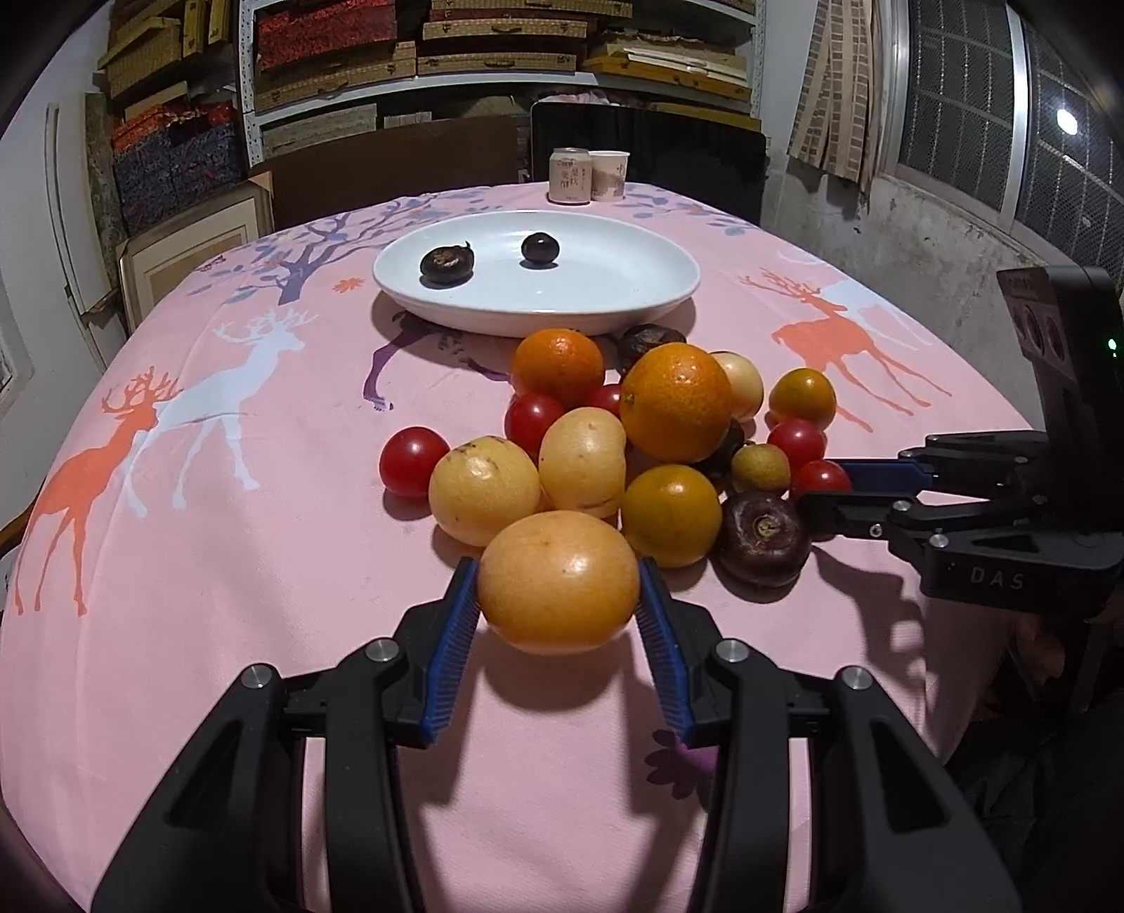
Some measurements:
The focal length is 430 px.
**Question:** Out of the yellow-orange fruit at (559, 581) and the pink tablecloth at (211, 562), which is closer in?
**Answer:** The yellow-orange fruit

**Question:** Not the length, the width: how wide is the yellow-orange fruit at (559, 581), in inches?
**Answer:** 1.7 inches

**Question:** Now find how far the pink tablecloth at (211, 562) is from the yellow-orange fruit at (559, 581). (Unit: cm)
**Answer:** 16.0 centimeters

